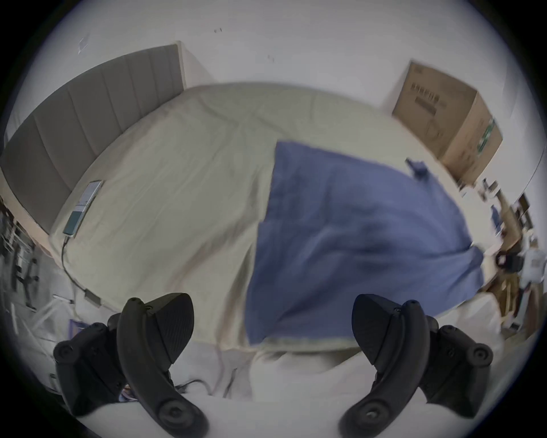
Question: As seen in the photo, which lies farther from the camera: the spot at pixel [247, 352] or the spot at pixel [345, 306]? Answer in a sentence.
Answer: The spot at pixel [345, 306] is more distant.

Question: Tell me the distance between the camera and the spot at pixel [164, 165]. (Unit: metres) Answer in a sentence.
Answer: It's about 0.283 m away.

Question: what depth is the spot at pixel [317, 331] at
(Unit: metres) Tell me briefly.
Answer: About 0.151 m.

